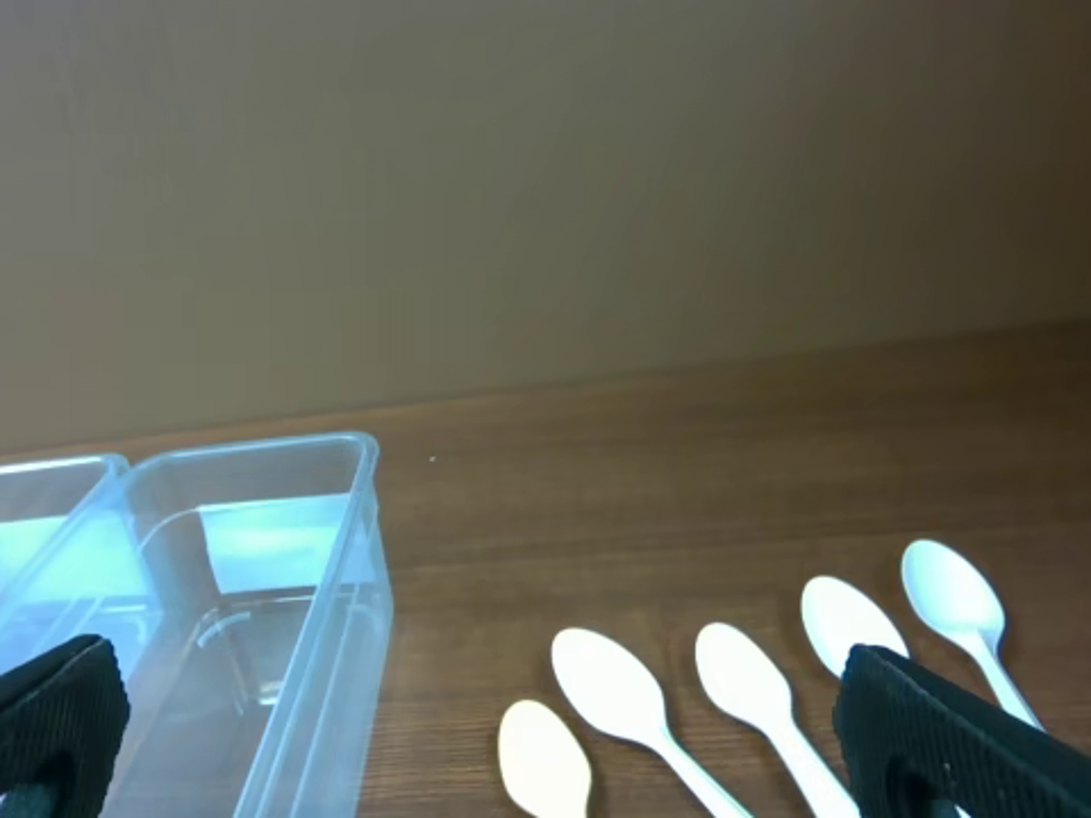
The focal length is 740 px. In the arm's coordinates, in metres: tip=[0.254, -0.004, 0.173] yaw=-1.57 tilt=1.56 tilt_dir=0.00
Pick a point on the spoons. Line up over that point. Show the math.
Spoons: at (748, 685)
Going straight down, the gripper lands: below the image
Gap right in the image ≈ 0.094 m
Gap up in the image ≈ 0.175 m
Image right, in the arm's axes = (cos(yaw), sin(yaw)) = (cos(-1.57), sin(-1.57)) = (0.001, -1.000)
Image up, in the arm's axes = (-sin(yaw), cos(yaw)) = (1.000, 0.001)
Move = gap right · image right + gap up · image up = 0.094 · (0.001, -1.000) + 0.175 · (1.000, 0.001) = (0.175, -0.094) m
Target = tip + move = (0.254, -0.004) + (0.175, -0.094) = (0.429, -0.098) m
Distance to move = √(0.175² + (-0.094)²) = 0.199 m
Lined up already (within 0.02 m)? 0.199 ≥ 0.02, so no
